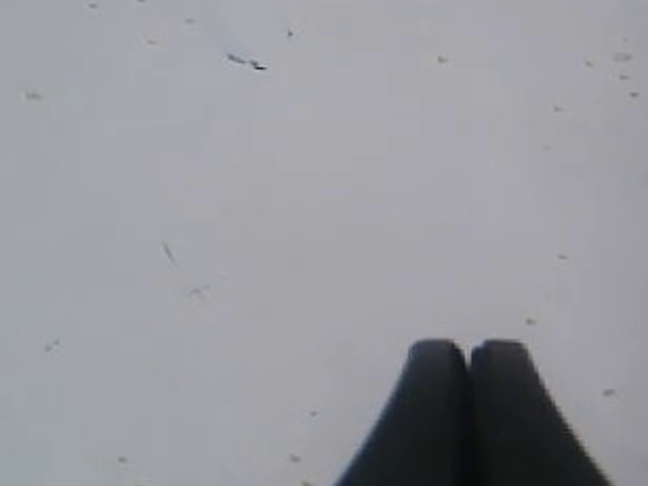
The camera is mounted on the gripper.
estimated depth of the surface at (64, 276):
28 centimetres
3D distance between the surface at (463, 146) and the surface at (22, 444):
13 centimetres
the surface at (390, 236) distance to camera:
27 centimetres
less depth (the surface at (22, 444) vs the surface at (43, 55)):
the surface at (22, 444)
